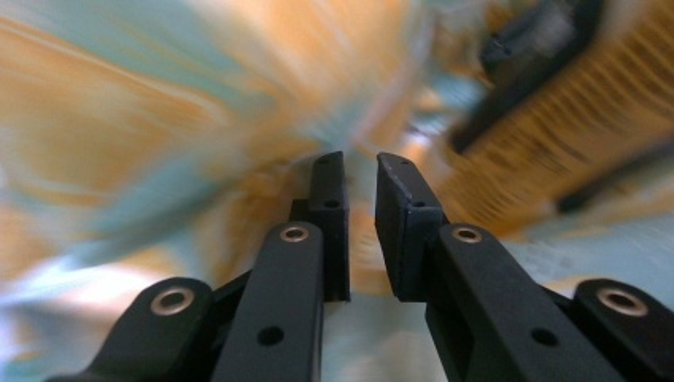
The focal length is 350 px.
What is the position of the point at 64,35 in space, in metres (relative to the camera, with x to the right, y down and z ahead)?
(-0.074, -0.042, 0.092)

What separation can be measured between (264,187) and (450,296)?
0.078 meters

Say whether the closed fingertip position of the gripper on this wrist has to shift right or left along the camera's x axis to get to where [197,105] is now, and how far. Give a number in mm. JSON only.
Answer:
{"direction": "left", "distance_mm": 54}

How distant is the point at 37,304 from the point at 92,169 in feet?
0.129

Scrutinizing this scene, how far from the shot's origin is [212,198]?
0.121 m

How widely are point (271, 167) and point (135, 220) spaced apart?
0.153ft

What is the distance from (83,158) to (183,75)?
0.126 ft

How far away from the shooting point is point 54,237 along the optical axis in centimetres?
9.8

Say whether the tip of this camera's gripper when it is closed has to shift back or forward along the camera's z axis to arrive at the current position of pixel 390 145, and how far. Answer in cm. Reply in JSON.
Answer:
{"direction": "forward", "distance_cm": 3.8}

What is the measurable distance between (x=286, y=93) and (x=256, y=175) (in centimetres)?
3.1

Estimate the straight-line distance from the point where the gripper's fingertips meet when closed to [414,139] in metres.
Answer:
0.054

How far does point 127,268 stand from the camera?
0.341 ft

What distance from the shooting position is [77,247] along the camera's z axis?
0.100m

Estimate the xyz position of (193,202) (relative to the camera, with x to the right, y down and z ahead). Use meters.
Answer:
(-0.049, 0.004, 0.117)

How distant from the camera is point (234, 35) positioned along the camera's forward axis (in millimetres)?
103

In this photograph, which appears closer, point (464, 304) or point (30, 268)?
point (464, 304)

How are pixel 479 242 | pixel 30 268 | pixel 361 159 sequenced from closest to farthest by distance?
pixel 479 242
pixel 30 268
pixel 361 159

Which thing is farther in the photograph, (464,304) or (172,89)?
(172,89)

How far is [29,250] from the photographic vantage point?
0.095 meters

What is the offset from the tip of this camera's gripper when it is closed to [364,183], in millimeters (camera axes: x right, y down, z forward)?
(1, -5, 30)

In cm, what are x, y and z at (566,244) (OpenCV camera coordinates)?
(9.6, 2.2, 14.4)

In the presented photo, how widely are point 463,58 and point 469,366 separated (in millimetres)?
130

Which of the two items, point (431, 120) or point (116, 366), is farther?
point (431, 120)

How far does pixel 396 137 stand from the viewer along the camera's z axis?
0.494 ft

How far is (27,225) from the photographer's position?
9.6 cm

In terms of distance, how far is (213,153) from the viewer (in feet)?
0.381

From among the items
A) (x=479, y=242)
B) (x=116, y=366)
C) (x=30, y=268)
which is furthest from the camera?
(x=30, y=268)
